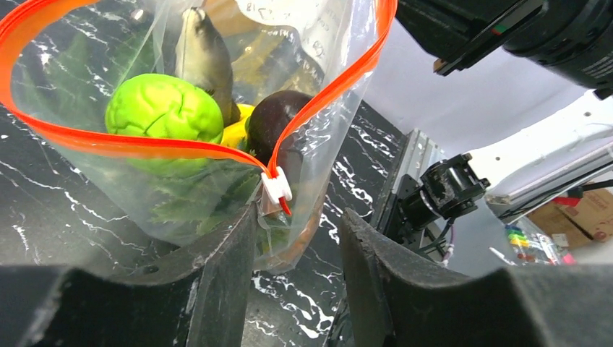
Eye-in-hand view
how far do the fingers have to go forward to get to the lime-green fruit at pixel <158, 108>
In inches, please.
The lime-green fruit at pixel <158, 108>: 2.2 in.
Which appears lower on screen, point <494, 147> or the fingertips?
In the image, the fingertips appear lower than point <494, 147>.
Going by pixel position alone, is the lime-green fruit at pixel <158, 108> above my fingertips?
Yes.
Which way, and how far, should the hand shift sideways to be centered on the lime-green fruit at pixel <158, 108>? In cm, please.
Approximately 7.7 cm left.
